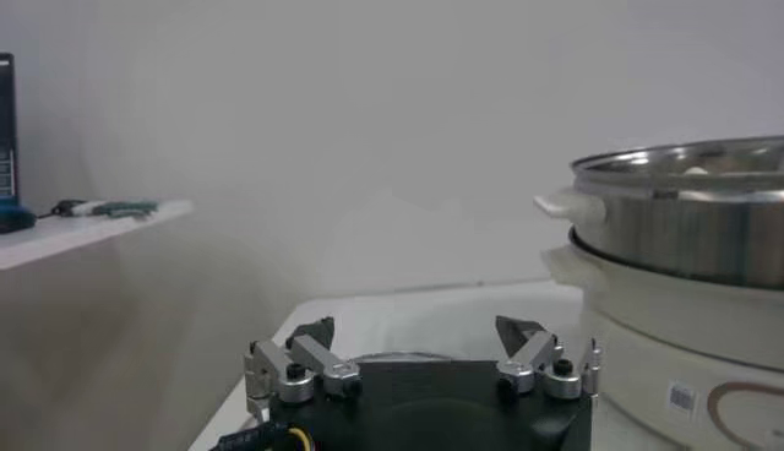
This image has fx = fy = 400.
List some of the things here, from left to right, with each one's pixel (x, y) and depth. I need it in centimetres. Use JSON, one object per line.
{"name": "black computer mouse", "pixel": [12, 218], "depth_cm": 45.2}
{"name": "white electric cooker", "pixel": [675, 254], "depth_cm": 28.0}
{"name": "stainless steel steamer pot", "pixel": [709, 211], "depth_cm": 25.8}

